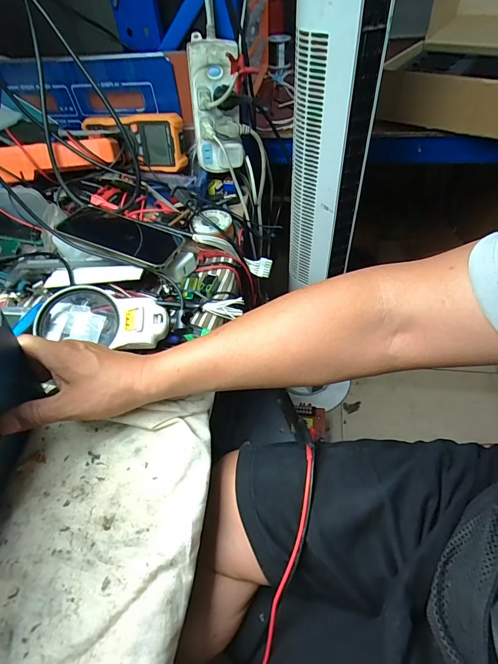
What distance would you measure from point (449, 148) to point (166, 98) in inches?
20.16

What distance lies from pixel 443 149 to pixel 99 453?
0.76m

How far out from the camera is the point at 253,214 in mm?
692

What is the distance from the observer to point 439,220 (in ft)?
4.26

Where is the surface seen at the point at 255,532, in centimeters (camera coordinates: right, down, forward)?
(0.7, 20.5, 37.0)

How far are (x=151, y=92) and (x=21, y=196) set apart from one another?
0.25 metres

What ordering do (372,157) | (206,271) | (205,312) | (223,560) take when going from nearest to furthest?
1. (223,560)
2. (205,312)
3. (206,271)
4. (372,157)

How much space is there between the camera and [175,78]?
0.55 m

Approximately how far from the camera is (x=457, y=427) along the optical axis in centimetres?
102.9

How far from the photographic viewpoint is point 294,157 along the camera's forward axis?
0.62m

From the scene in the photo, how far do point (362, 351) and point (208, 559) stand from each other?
27.4 centimetres

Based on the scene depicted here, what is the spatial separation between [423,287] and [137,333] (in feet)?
0.95

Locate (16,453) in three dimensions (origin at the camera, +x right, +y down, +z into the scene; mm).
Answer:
(-224, 117, 350)

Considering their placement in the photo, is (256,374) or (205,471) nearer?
(256,374)

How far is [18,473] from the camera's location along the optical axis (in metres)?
0.35

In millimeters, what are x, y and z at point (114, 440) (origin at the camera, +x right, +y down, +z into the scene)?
(-133, 107, 359)

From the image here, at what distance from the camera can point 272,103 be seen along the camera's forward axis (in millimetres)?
757

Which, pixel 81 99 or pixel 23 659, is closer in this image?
pixel 23 659

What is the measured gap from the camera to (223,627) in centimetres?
38.2

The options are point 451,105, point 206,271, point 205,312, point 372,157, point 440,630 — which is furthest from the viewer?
point 372,157

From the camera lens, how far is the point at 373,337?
292mm

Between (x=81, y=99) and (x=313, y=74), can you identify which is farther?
(x=81, y=99)

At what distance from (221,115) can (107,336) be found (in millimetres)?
375
